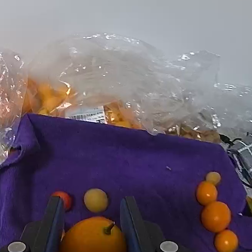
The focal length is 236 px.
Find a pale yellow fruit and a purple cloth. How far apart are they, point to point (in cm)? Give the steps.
Pale yellow fruit: at (95, 200), depth ~ 25.0 cm
Purple cloth: at (126, 153), depth ~ 33.8 cm
Difference across the image ~ 6.6 cm
Depth difference = 33.8 - 25.0 = 8.8 cm
Total distance = sqrt(difference across the image**2 + depth difference**2) = sqrt(6.6**2 + 8.8**2) = 11.0 cm
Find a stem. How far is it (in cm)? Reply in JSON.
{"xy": [107, 229], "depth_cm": 9.7}
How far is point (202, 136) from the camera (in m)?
0.400
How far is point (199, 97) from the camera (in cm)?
35.8
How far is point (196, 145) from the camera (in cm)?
35.5
